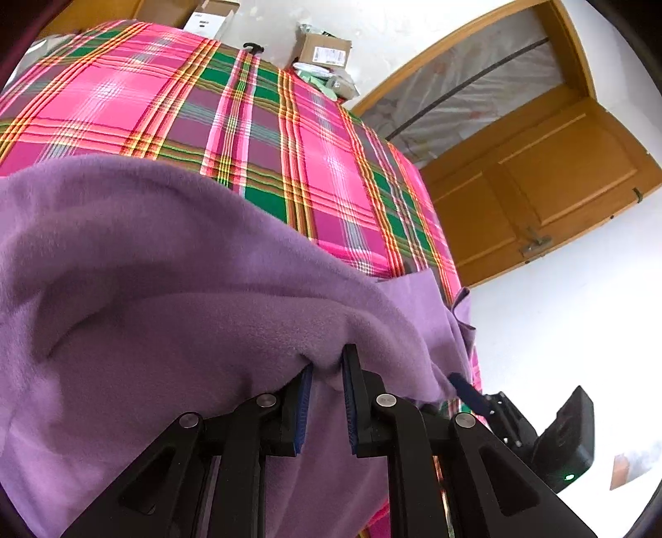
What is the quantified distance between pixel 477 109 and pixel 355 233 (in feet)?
5.89

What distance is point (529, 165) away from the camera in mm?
1019

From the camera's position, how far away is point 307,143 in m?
0.27

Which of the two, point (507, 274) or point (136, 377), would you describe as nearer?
point (136, 377)

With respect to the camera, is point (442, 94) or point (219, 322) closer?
point (219, 322)

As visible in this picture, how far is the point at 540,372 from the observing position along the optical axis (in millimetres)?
946

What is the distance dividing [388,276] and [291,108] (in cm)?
25.2

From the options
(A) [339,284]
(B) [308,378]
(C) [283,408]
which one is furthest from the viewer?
(A) [339,284]

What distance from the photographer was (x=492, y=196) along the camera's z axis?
47.76 inches

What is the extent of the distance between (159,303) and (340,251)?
0.538ft

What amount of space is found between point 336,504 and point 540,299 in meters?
1.49

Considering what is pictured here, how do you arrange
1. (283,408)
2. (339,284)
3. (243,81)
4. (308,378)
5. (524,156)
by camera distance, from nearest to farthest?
(283,408), (308,378), (339,284), (243,81), (524,156)

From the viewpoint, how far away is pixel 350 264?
23.4 cm

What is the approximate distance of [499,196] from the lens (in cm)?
116.9

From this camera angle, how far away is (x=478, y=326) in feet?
4.42

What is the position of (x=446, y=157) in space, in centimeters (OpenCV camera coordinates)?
(86.2, -94.0, 157.7)

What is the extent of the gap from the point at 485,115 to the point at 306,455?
204.7 cm

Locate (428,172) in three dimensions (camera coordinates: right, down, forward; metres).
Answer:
(0.741, -0.838, 1.682)

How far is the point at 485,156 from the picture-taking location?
1301 millimetres

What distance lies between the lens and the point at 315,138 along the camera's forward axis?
0.949 ft

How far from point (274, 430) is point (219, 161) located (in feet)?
0.64

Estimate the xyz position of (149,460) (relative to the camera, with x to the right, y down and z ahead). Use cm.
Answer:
(-4.9, 4.8, 4.4)

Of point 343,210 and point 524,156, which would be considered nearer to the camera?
point 343,210
